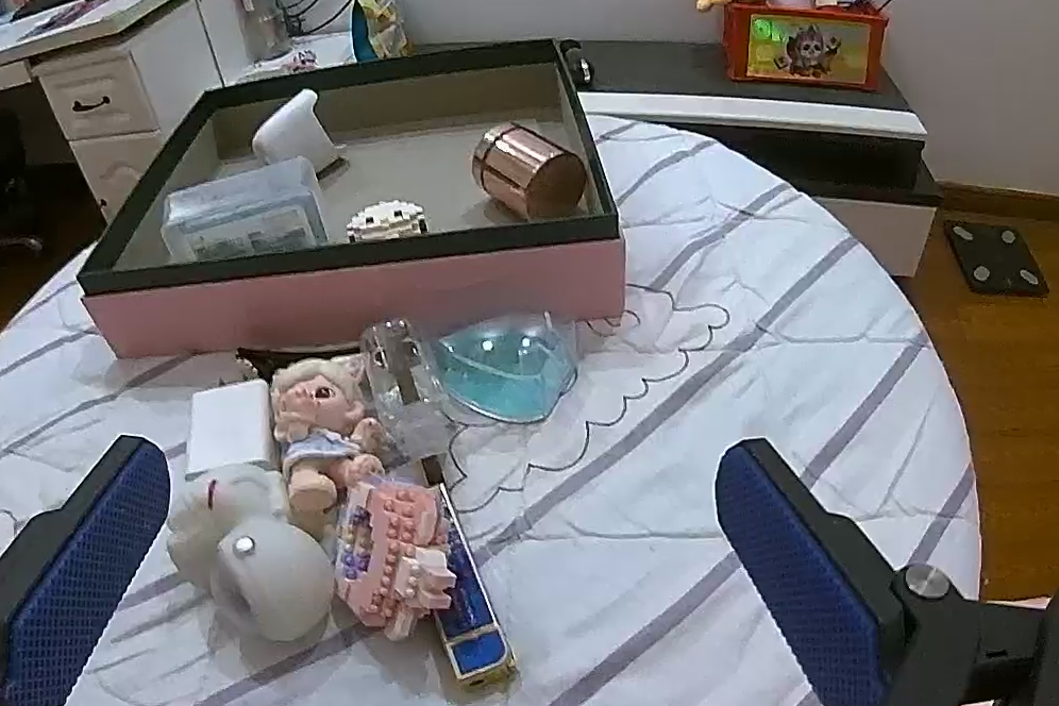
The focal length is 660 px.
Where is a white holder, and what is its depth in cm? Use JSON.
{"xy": [298, 132], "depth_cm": 43.3}
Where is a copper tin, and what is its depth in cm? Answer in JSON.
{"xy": [528, 171], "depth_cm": 34.6}
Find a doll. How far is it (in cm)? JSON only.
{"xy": [319, 419], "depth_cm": 25.8}
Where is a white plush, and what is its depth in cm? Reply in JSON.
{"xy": [250, 541], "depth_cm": 19.5}
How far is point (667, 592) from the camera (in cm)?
19.8
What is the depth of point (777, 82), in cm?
113.2
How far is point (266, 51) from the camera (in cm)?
150.8
